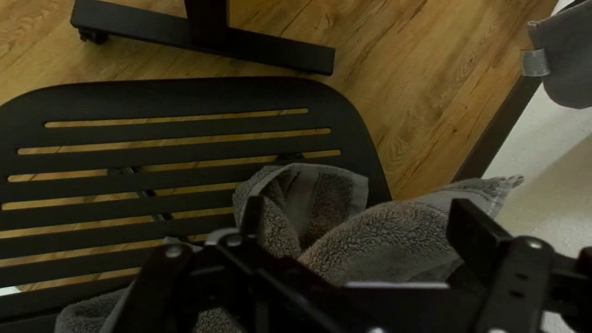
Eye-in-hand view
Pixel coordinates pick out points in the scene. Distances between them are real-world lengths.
dist the point at (181, 74) to the point at (78, 227)? -> Approx. 62.7 centimetres.
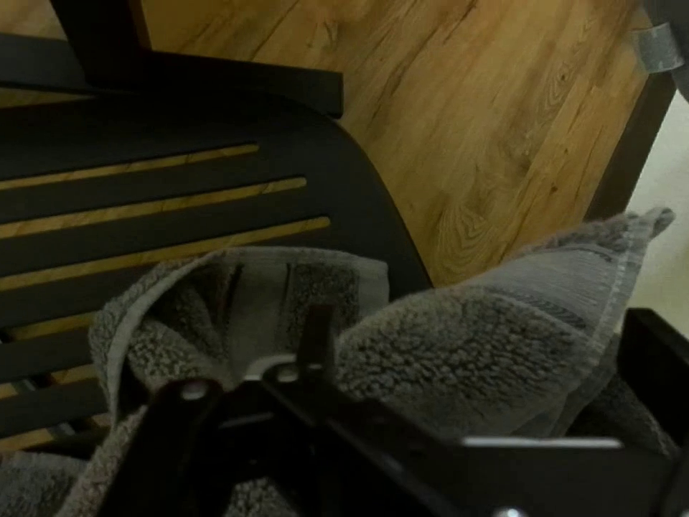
dist the point at (525, 449) to the point at (675, 45)? -> Approx. 54.4 centimetres.
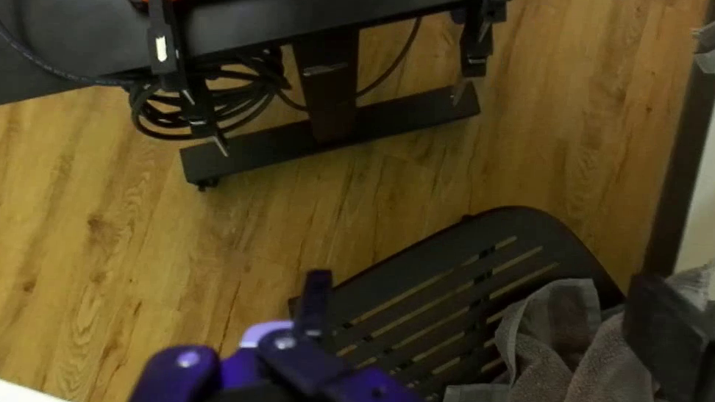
dist the point at (105, 247) to the point at (607, 381)? -> Approx. 102.7 centimetres.
